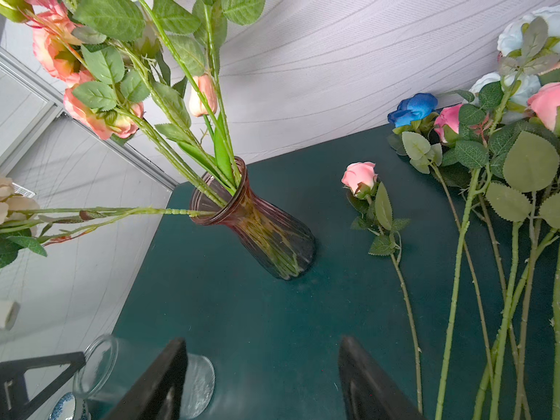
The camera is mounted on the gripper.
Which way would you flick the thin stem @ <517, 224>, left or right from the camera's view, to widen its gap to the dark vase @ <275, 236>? right
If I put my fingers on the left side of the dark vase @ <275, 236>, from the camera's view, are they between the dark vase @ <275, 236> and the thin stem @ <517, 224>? no
